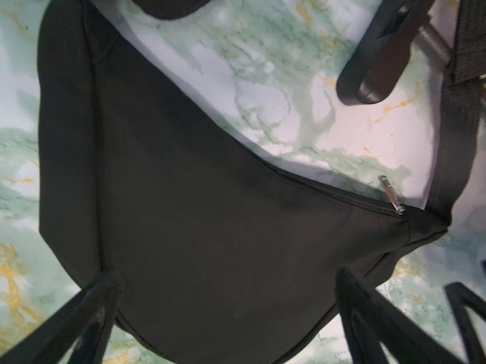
### If you want to line up with the black crescent-shaped fabric bag near [204, 207], is it a left or a right move? Use a full sentence.
To reach the black crescent-shaped fabric bag near [204, 207], the hand has to go left.

### Would the gripper still be short of the black crescent-shaped fabric bag near [204, 207] after advancing 3 centimeters in the direction it points?
Yes.

